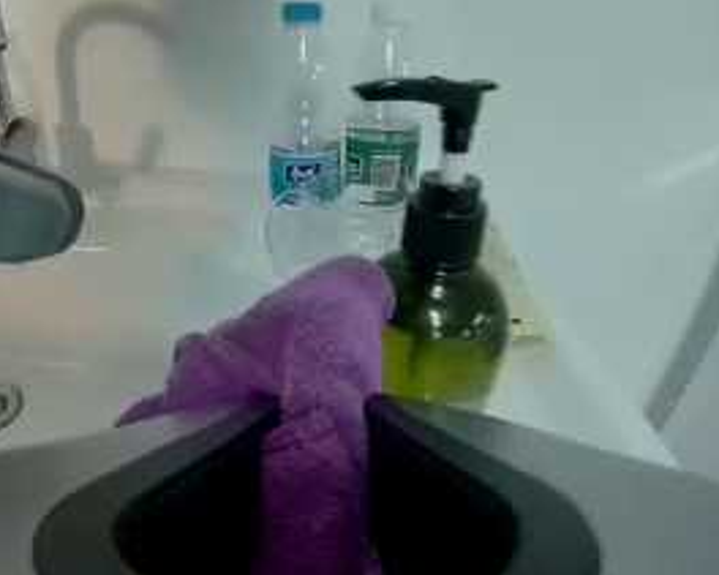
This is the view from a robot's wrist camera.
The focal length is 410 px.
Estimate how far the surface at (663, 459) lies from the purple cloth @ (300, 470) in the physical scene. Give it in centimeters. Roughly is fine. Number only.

20

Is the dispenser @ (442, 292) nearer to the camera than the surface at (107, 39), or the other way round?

dispenser @ (442, 292)

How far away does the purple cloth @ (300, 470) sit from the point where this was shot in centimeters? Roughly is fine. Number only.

9

